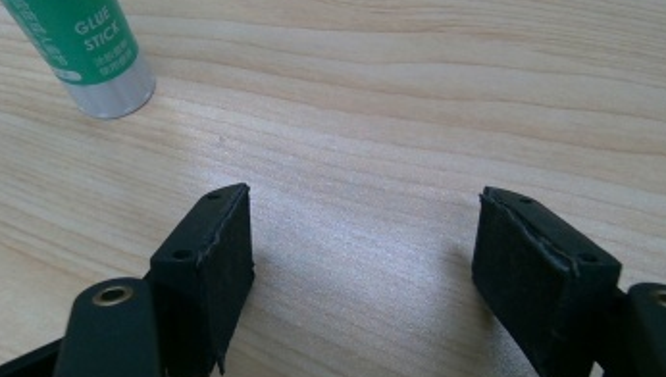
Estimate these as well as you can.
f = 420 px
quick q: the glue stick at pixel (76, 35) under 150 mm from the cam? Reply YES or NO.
YES
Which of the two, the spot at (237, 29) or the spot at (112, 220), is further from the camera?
The spot at (237, 29)
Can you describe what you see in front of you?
I see a light tabletop with a wood-grain pattern, with my two black gripper fingers reaching in from the bottom left and bottom right. A green glue stick with white lettering and a pale grey end is at the upper left, partly cut off by the edge of the view. The rest of the surface looks clear.
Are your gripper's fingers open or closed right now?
Open
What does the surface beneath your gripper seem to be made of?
Wood or wood-look laminate
